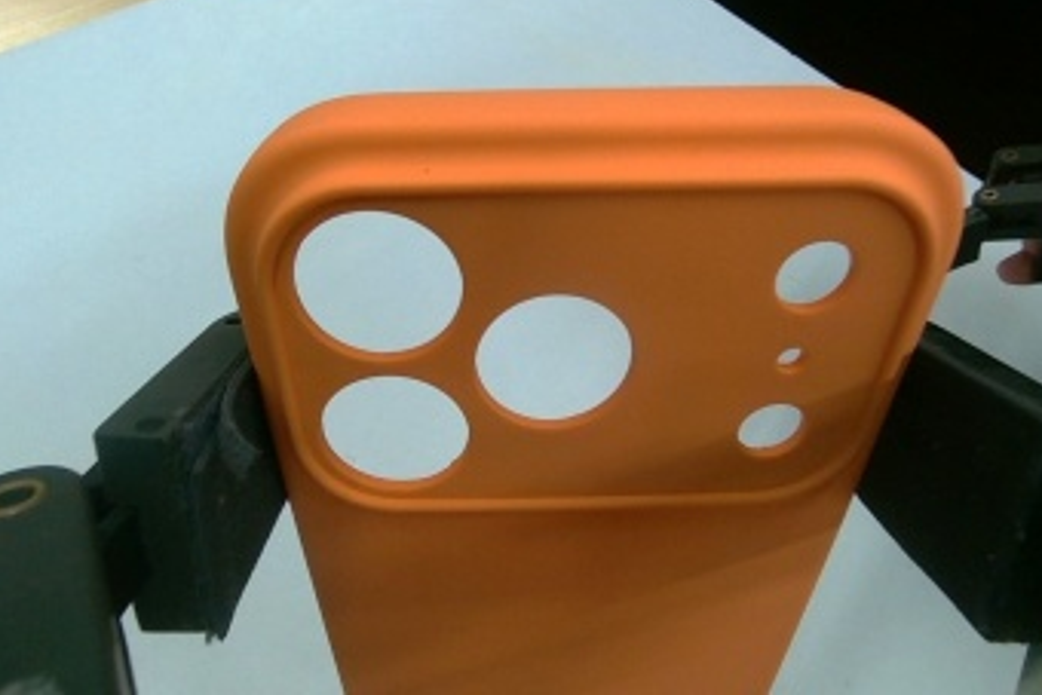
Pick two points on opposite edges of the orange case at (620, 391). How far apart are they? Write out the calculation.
Physical size ~ 7.1 cm
Edge pixels: (266, 395), (891, 388)
Size in pixels = sqrt((891 - 266)**2 + (395 - 388)**2) = 625 px
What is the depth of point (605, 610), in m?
0.097
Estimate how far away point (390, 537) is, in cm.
8.8
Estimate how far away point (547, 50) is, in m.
0.392
